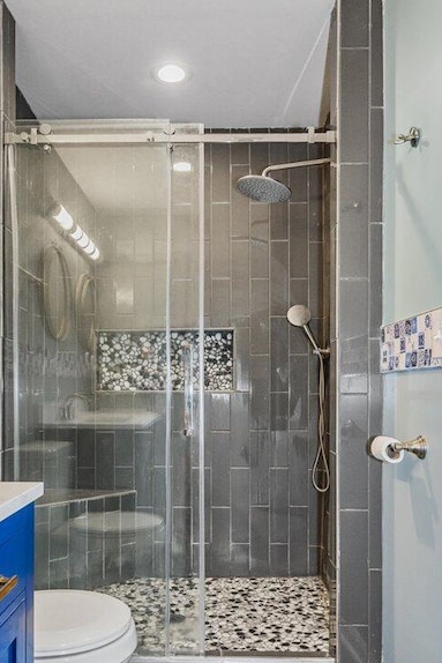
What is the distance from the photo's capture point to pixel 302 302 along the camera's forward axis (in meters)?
3.33

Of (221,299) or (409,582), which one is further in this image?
(221,299)

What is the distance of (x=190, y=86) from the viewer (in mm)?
2838

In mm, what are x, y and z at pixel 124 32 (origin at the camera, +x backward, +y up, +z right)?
(-2420, 1139, -380)

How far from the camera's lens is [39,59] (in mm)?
2595

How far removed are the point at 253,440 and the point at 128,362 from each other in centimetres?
133

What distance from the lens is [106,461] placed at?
215 cm

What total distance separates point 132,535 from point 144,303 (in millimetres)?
849

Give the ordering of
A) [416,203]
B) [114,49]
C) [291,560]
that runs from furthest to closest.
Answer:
1. [291,560]
2. [114,49]
3. [416,203]

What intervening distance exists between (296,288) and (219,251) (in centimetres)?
46

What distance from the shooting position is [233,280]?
132 inches

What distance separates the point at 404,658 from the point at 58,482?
1.31m

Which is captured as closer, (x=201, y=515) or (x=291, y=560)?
(x=201, y=515)

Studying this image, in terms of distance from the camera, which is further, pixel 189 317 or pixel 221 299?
pixel 221 299

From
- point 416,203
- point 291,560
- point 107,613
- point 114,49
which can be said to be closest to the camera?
point 107,613

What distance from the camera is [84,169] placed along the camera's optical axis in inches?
88.8

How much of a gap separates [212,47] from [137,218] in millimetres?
831

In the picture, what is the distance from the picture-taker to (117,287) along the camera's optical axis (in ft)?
7.16

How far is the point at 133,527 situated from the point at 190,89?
1968mm

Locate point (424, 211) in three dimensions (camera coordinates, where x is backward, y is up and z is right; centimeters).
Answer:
(-183, 34, 58)

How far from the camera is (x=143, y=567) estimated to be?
6.91 ft

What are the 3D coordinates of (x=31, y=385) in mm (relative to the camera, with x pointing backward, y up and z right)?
(-2215, -204, -716)

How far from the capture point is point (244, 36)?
2.47m
